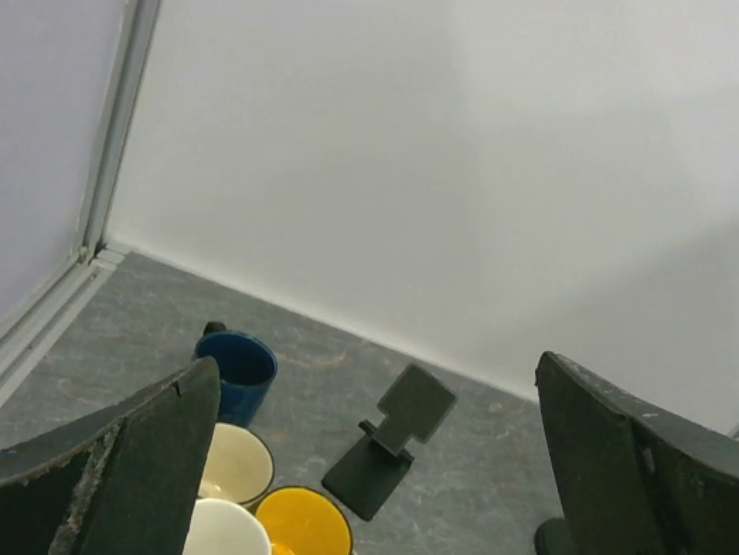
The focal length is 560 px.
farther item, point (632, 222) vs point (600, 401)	point (632, 222)
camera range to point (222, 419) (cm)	58
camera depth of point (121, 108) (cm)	74
